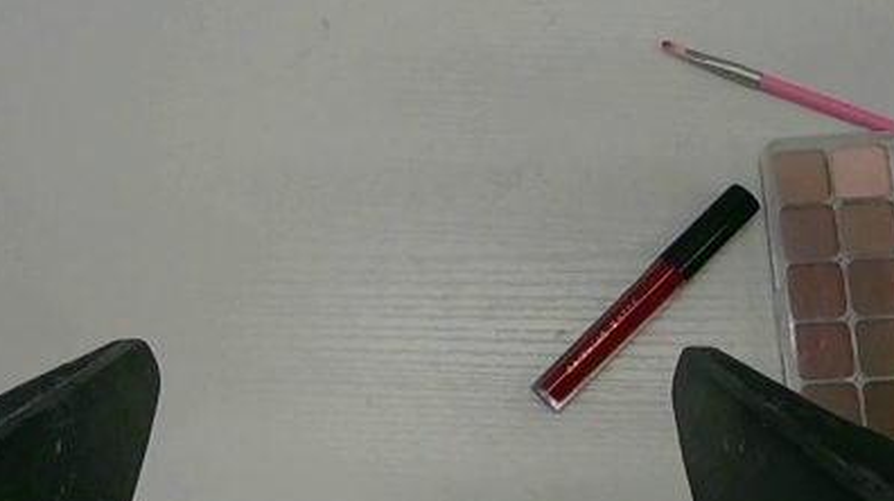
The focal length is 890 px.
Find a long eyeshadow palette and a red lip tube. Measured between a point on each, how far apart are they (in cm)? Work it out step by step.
Long eyeshadow palette: pixel (856, 292), depth ≈ 30.4 cm
Red lip tube: pixel (649, 296), depth ≈ 30.9 cm
Gap in the image plane ≈ 7.1 cm
Depth gap = 30.9 - 30.4 = 0.5 cm
Distance = √(gap in the image plane² + depth gap²) = √(7.1² + 0.5²) = 7.1 cm
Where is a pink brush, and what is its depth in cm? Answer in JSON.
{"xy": [818, 100], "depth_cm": 32.0}
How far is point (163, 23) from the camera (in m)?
0.37
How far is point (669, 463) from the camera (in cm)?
30.6
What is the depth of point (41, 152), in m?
0.37
